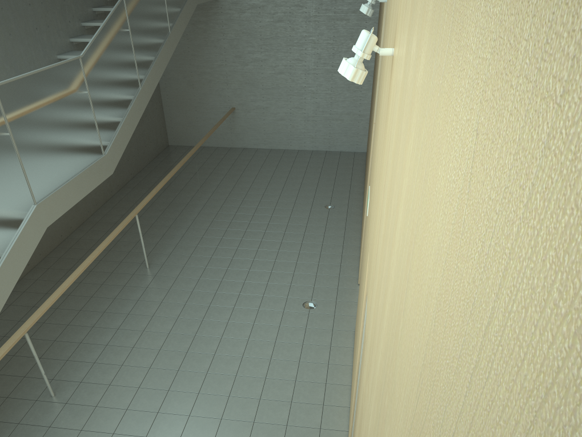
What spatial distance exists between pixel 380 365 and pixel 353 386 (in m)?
3.03

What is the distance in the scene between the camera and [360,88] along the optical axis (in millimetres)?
11553

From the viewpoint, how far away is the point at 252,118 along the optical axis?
1211cm

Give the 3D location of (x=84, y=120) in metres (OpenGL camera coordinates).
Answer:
(-2.28, 1.02, -5.88)

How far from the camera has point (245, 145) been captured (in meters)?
12.4

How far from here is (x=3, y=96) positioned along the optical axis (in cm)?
460

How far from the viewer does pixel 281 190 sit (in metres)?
9.88

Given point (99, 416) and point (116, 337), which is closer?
point (99, 416)

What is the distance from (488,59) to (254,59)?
11.7m

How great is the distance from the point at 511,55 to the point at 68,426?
498 centimetres

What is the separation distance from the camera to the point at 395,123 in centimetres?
159

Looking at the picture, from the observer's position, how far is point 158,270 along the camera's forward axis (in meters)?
7.08

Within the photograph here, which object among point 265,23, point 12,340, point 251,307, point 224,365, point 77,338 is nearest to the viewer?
point 12,340

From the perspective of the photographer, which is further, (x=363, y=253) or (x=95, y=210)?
(x=95, y=210)

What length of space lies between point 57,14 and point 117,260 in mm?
3684

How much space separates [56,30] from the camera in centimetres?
824

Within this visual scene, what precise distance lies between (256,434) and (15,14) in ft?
20.9

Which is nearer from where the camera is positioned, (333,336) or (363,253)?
(363,253)

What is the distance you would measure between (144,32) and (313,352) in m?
5.01

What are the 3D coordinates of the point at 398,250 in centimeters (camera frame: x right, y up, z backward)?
(22, -7, -103)

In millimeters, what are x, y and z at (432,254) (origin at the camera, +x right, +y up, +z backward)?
(164, -42, -578)

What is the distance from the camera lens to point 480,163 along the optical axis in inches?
15.8

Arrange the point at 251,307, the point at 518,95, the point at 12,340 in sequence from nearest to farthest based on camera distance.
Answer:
the point at 518,95 < the point at 12,340 < the point at 251,307
